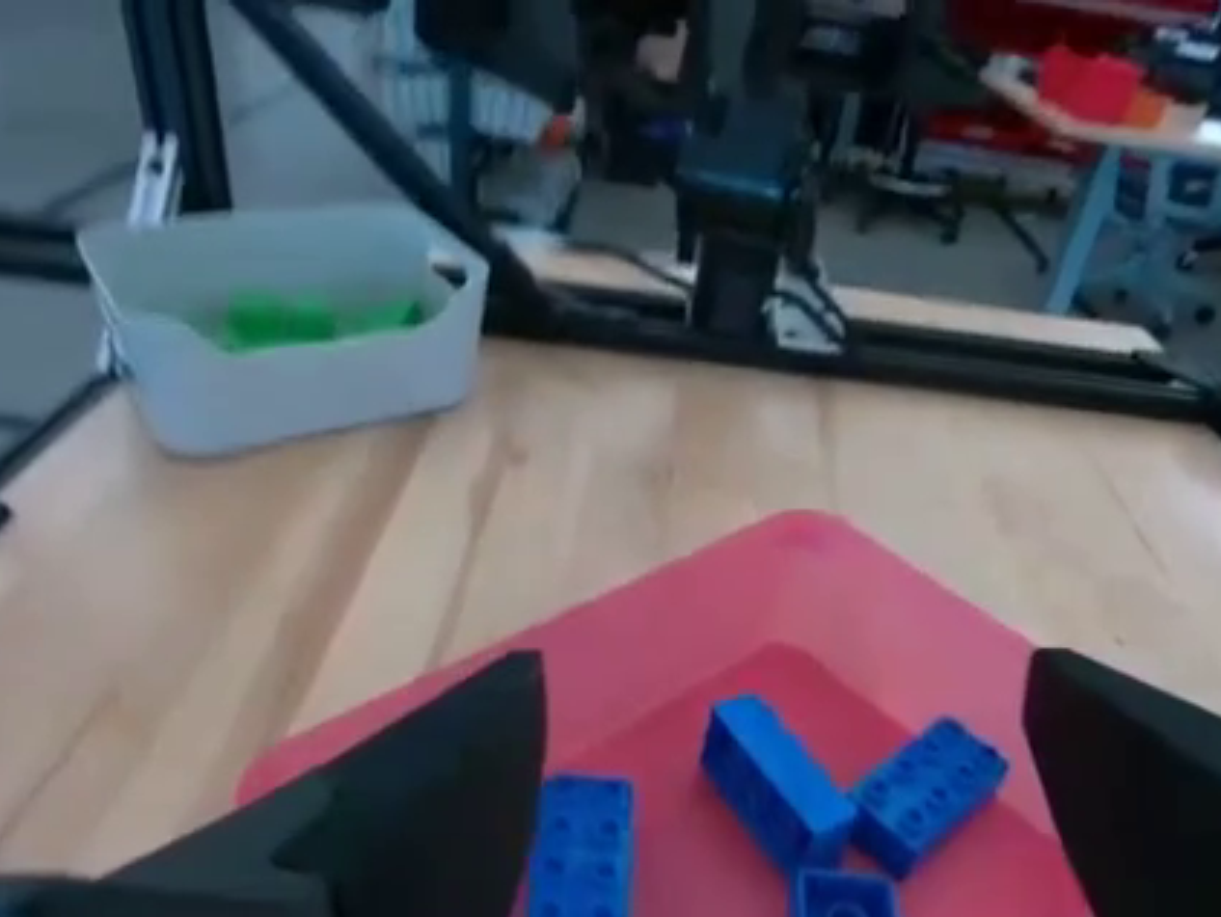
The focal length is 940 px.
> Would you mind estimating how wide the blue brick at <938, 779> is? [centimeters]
Roughly 3.2cm
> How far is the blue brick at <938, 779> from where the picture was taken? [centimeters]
Roughly 34.4cm
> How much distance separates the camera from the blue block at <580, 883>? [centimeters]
Roughly 28.6cm
